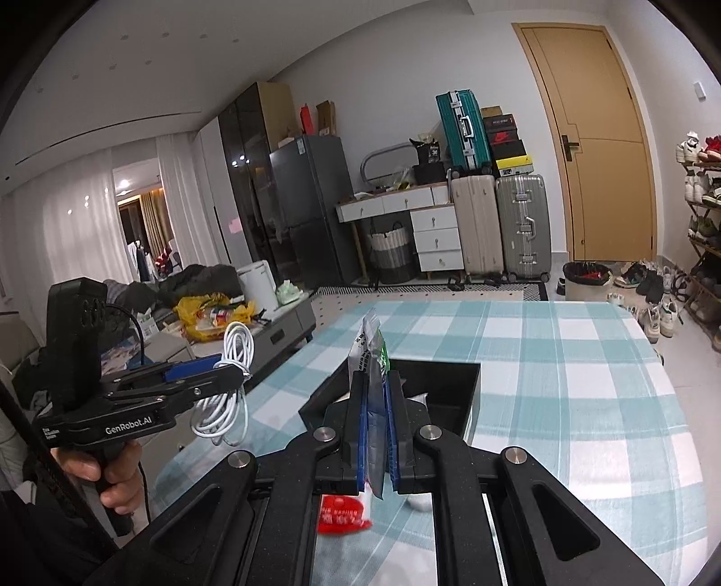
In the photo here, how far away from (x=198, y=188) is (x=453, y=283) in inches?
130.11

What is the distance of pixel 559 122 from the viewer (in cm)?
140.3

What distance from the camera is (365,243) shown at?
246.8 centimetres

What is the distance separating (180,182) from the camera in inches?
102.00

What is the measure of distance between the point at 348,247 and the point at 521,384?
2.280 m

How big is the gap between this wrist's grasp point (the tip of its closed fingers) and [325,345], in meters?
0.463

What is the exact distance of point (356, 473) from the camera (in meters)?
0.068

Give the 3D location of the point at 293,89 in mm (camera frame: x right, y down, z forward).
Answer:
(-896, -2458, 2218)

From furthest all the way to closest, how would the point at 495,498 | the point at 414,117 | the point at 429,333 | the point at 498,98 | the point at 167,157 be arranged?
the point at 167,157, the point at 414,117, the point at 498,98, the point at 429,333, the point at 495,498

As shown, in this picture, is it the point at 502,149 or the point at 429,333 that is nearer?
the point at 429,333

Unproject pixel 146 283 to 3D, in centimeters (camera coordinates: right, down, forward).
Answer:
(-154.3, -19.2, 139.2)

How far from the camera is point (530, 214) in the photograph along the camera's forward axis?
1.502 m

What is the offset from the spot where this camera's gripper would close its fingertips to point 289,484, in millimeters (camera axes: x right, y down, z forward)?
(-23, 7, -71)

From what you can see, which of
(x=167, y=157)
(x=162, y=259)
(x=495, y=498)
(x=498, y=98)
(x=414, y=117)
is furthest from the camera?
(x=162, y=259)

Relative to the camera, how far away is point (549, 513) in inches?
1.86

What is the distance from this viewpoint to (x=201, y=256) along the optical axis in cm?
305.2

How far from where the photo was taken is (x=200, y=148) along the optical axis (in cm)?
256.1

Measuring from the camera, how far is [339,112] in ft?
7.140

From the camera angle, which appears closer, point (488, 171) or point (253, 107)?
point (488, 171)

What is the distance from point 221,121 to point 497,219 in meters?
3.146

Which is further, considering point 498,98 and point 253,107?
point 253,107

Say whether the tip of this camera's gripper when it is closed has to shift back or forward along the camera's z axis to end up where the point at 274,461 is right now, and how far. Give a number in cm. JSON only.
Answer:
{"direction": "back", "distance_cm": 5.9}

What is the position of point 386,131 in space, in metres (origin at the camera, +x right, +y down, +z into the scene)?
(0.113, -1.613, 2.090)

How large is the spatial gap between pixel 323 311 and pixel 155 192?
3930 mm

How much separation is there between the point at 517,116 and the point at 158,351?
2.607 metres

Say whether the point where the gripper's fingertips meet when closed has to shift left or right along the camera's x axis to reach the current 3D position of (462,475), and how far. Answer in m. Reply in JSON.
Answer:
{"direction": "right", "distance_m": 0.022}

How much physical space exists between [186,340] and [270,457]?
0.829 metres
